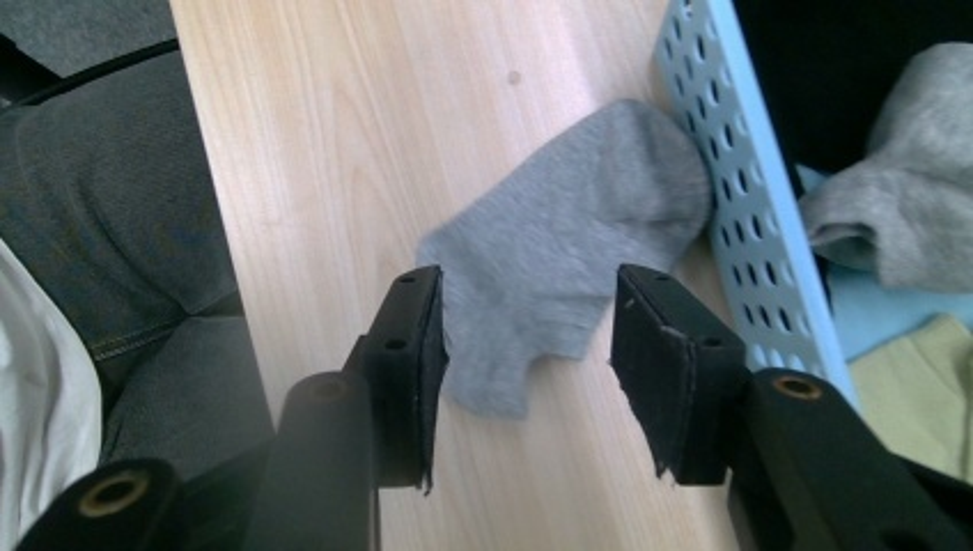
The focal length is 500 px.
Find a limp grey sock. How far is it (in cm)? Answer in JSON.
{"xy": [600, 205], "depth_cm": 20.2}
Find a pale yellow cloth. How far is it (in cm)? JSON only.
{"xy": [914, 375], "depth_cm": 18.9}
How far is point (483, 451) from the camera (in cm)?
21.6
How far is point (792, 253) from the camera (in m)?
0.12
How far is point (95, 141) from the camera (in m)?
0.32
